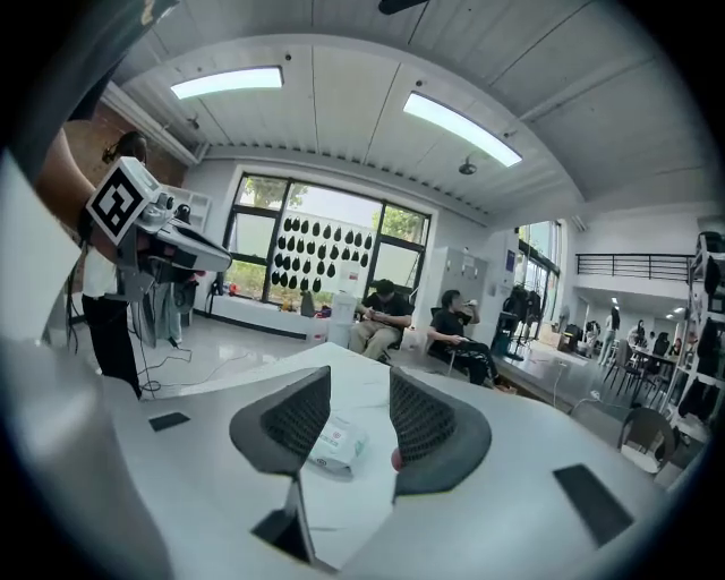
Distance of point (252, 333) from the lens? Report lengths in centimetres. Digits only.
230.6

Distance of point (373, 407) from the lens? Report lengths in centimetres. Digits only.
47.5

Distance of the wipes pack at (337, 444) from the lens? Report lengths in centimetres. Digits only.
28.4

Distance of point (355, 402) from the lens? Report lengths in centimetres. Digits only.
48.2

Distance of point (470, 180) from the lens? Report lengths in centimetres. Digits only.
209.8

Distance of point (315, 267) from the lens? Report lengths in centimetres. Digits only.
285.3

